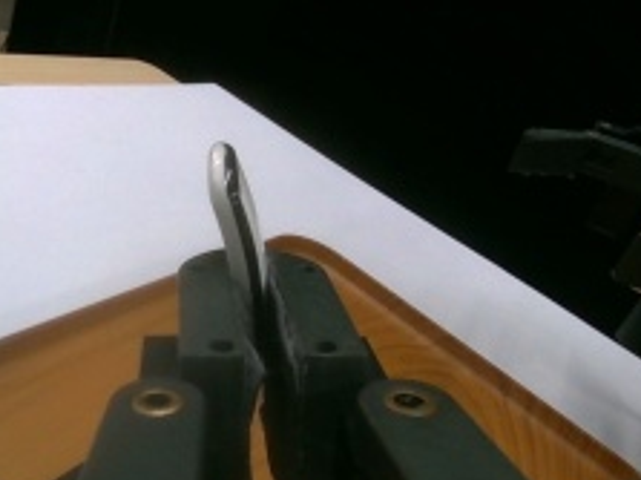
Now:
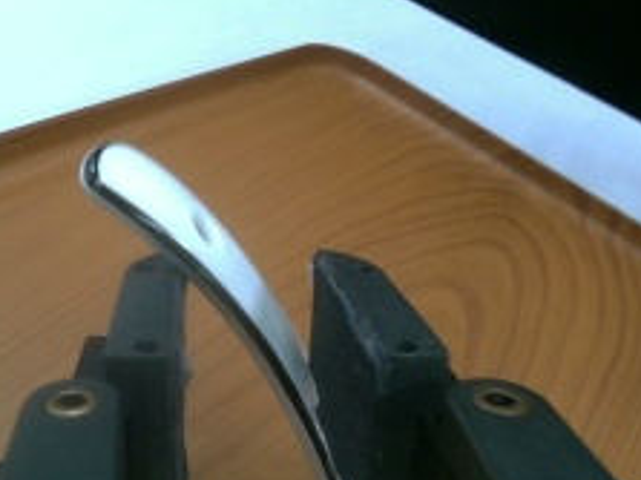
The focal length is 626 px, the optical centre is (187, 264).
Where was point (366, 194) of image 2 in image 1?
hidden
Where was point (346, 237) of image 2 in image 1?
hidden
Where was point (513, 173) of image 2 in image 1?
[448, 356]
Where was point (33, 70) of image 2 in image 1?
[59, 256]
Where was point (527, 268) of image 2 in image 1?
hidden
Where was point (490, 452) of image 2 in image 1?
on the gripper
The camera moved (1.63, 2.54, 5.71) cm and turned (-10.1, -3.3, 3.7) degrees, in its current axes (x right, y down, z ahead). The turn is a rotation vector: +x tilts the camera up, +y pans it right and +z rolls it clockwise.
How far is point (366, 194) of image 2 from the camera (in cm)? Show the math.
Match in image 1: hidden, so can't triangulate
Estimated depth ≈ 26.7 cm
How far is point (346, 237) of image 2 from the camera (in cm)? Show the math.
Match in image 1: hidden, so can't triangulate
Estimated depth ≈ 24.0 cm
